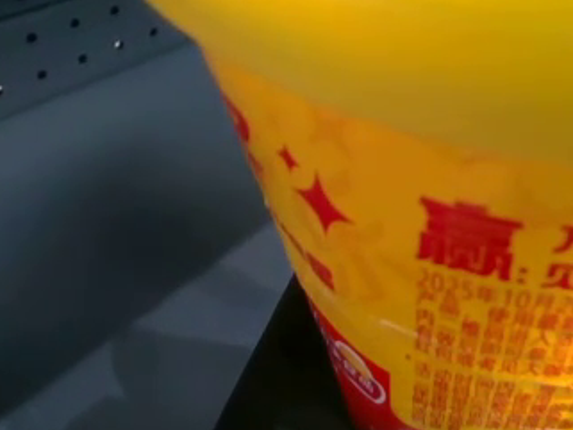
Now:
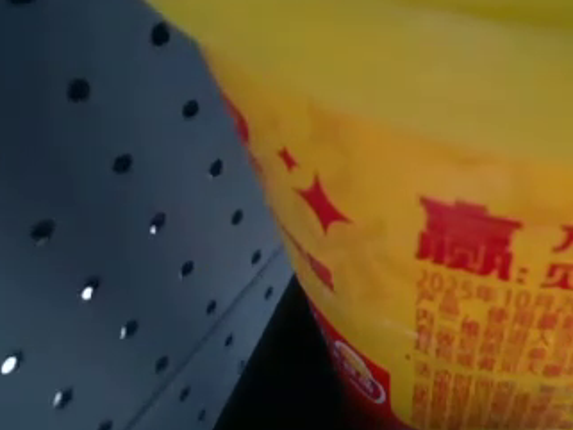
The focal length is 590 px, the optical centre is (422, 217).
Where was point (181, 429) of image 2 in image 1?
[21, 53]
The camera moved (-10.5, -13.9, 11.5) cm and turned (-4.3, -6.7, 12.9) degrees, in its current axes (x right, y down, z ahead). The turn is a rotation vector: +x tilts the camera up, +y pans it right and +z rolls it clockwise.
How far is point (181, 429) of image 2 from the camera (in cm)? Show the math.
Same point in image 1: (21, 53)
Lens distortion: too large to triangulate
Depth by eye: about 20.6 cm
